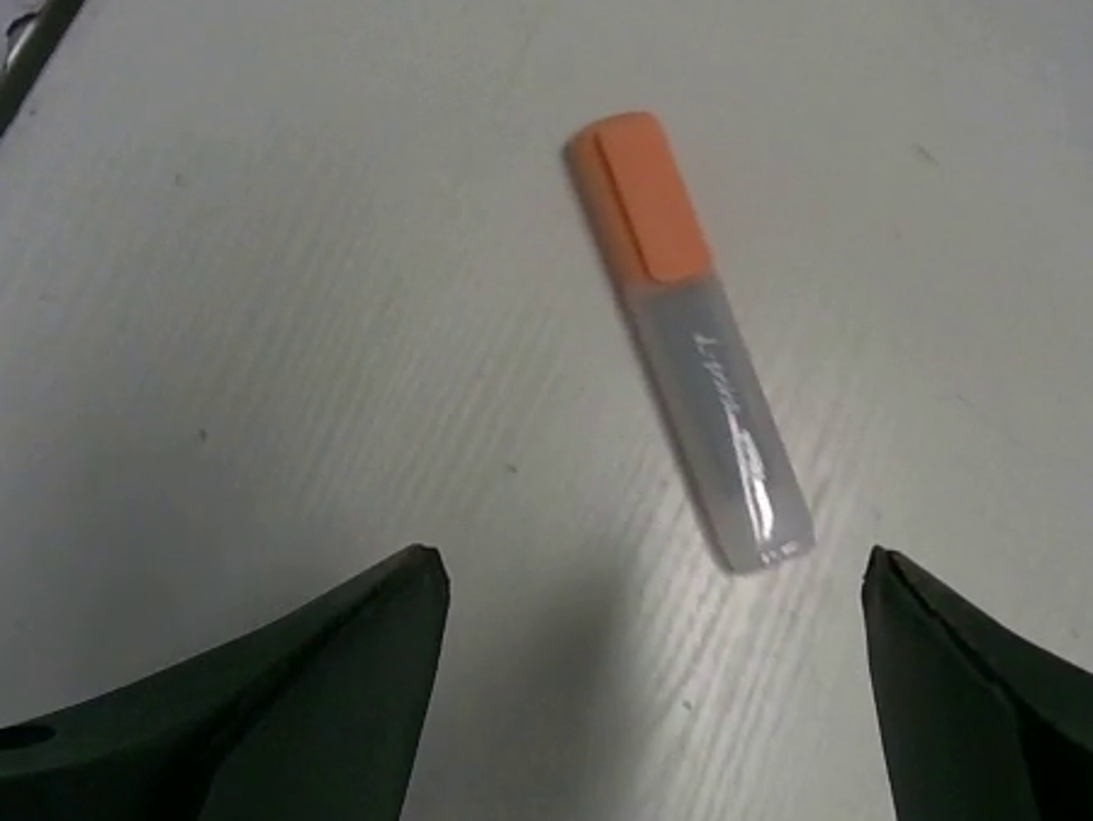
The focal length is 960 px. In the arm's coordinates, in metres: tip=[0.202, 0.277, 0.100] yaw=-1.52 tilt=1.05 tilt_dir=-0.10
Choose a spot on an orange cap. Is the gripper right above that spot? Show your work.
Orange cap: at (624, 162)
Where the gripper would land: (575, 582)
Error right in the image ~ 0.006 m
Error up in the image ~ 0.100 m
Image right, in the arm's axes = (cos(yaw), sin(yaw)) = (cos(-1.52), sin(-1.52)) = (0.051, -0.999)
Image up, in the arm's axes = (-sin(yaw), cos(yaw)) = (0.999, 0.051)
Move = error right * image right + error up * image up = 0.006 * (0.051, -0.999) + 0.100 * (0.999, 0.051) = (0.100, -0.001) m
Goal = tip + move = (0.202, 0.277) + (0.100, -0.001) = (0.302, 0.276) m
Distance to move = sqrt(0.100**2 + (-0.001)**2) = 0.100 m
Lined up (within 0.02 m)? 0.100 >= 0.02, so no
